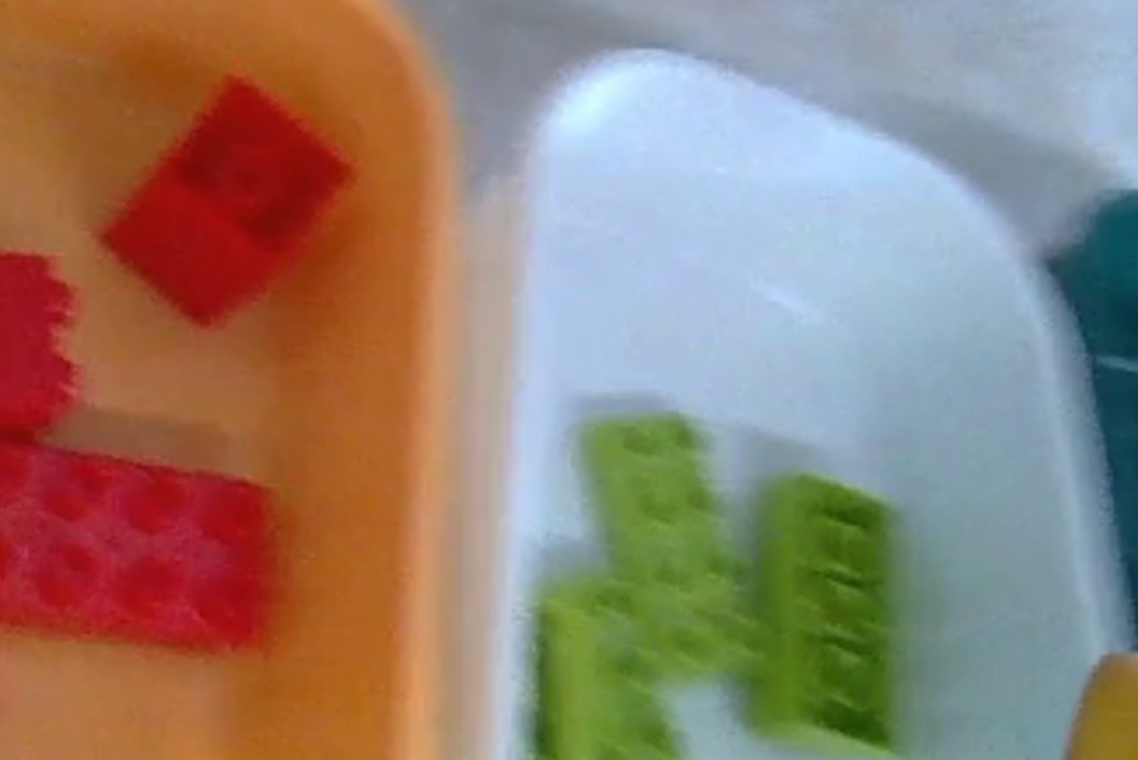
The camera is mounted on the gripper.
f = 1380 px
Turning the picture 90 degrees anticlockwise into portrait, which half would hold the red lego at (232, 201), the bottom or top? -> Bottom.
If the arm must approach the red lego at (232, 201) from the side without crossing over the lime green plastic brick at (824, 691) in the image, should it come from the left or right? -> Left.
Suppose the lens faces north horizontally: is the lime green plastic brick at (824, 691) more to the east or west of the image centre? -> East.
